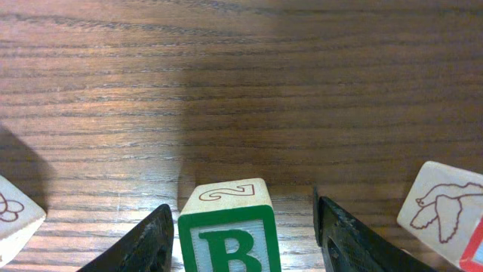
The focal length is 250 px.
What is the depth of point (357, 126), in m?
0.103
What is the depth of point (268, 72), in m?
0.101
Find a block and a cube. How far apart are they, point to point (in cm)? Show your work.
Block: pixel (227, 217), depth ≈ 7.6 cm
Cube: pixel (23, 215), depth ≈ 9.9 cm
Difference in the image plane ≈ 8.5 cm
Depth difference = 9.9 - 7.6 = 2.3 cm
Straight-line distance = sqrt(difference in the image plane^2 + depth difference^2) = sqrt(8.5^2 + 2.3^2) = 8.8 cm
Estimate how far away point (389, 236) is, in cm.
10.7
